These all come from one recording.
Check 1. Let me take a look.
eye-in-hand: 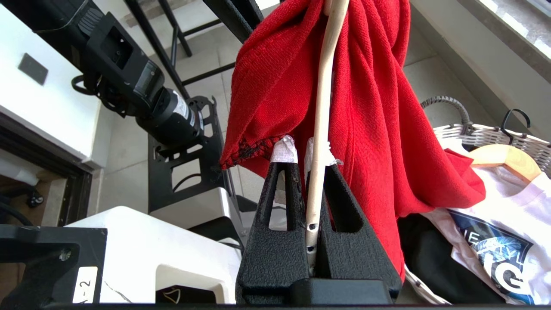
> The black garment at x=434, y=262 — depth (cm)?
around 46.3 cm
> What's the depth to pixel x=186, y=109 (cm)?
around 50.4 cm
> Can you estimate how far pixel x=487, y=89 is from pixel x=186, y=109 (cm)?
around 90.0 cm
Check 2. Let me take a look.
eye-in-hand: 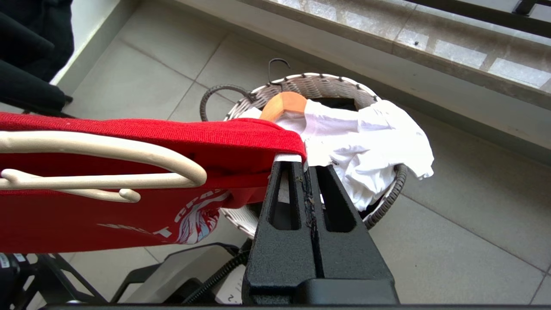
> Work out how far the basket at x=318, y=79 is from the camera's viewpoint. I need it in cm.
around 58.1 cm
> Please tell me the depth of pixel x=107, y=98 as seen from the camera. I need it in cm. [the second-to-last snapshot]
around 40.7 cm
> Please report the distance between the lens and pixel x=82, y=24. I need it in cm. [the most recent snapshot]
around 123.8 cm
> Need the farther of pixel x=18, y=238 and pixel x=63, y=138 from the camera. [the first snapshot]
pixel x=63, y=138
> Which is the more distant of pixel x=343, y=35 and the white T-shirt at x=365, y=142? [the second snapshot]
pixel x=343, y=35
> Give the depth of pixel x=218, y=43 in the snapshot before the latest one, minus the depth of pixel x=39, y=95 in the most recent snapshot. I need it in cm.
98.2 cm
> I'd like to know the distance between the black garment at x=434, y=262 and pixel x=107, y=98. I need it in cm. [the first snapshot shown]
around 57.9 cm
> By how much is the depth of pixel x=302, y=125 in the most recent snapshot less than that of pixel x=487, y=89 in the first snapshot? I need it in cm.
26.8 cm
